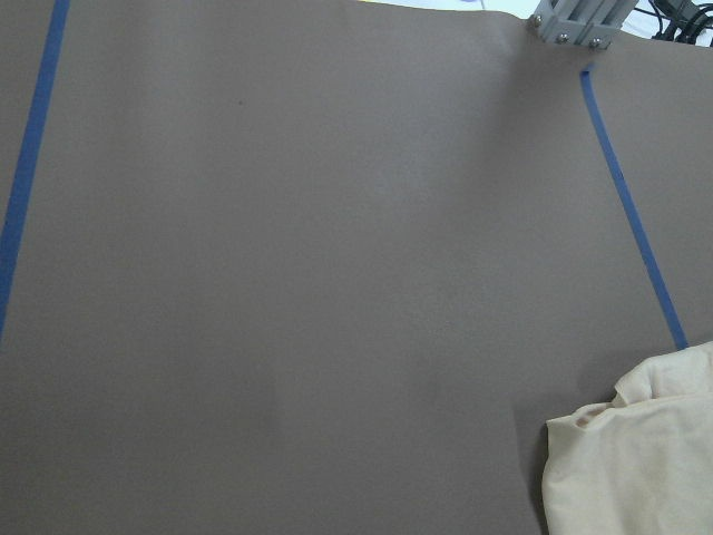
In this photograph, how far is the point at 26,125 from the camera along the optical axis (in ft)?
0.993

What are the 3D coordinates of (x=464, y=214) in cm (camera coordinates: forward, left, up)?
(34.2, -7.0, 3.7)

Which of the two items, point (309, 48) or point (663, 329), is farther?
point (309, 48)

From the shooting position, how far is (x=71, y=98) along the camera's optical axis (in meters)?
0.317

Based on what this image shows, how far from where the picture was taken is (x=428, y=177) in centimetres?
34.9

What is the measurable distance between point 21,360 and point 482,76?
14.14 inches

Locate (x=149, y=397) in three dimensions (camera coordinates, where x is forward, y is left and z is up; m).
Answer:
(0.252, 0.101, -0.062)

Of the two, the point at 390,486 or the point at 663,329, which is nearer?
the point at 390,486

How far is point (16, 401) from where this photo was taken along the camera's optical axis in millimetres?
239

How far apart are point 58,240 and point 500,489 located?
0.880 feet

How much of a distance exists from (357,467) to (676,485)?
182 mm

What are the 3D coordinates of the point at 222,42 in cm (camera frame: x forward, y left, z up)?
(36.3, 9.4, 15.9)

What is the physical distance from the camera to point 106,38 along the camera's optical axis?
1.125ft

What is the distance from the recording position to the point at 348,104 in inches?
14.27

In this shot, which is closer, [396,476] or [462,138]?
[396,476]

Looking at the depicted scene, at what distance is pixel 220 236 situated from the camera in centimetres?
29.8

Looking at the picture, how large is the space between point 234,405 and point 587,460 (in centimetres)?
19.2

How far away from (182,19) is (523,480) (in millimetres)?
368

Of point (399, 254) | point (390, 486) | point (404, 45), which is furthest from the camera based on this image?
point (404, 45)

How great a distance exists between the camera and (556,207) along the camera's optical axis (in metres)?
0.362

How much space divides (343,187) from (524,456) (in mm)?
189

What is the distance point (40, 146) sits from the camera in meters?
0.299

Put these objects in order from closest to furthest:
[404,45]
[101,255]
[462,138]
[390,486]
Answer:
[390,486] < [101,255] < [462,138] < [404,45]
